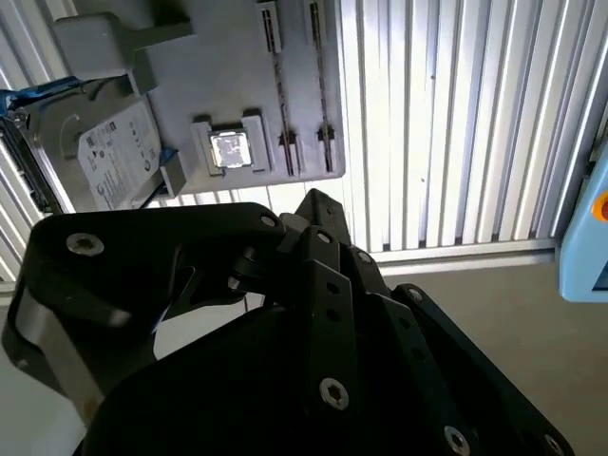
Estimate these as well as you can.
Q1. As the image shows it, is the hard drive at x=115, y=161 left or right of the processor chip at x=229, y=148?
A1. left

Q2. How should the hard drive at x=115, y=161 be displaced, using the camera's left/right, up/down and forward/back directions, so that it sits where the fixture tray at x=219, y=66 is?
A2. right by 68 mm / up by 88 mm / forward by 42 mm

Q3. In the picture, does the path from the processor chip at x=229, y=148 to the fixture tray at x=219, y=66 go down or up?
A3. up

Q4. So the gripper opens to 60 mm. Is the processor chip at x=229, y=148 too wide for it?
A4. no

